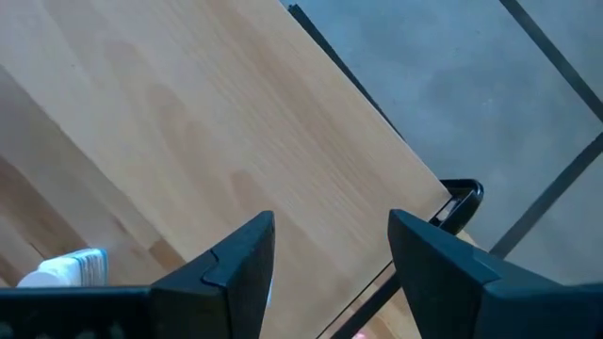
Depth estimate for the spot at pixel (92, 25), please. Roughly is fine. 9 in
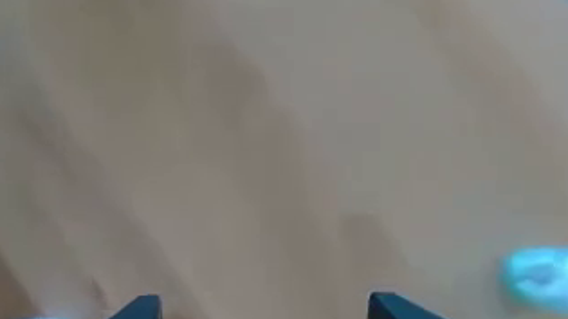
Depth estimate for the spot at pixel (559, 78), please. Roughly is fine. 10 in
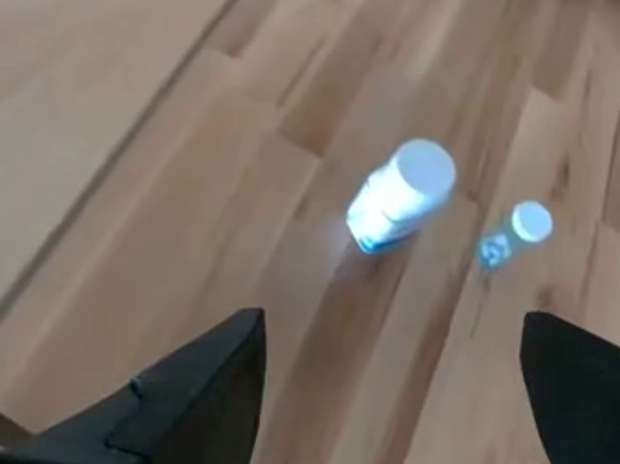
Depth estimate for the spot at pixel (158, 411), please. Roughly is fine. 3 in
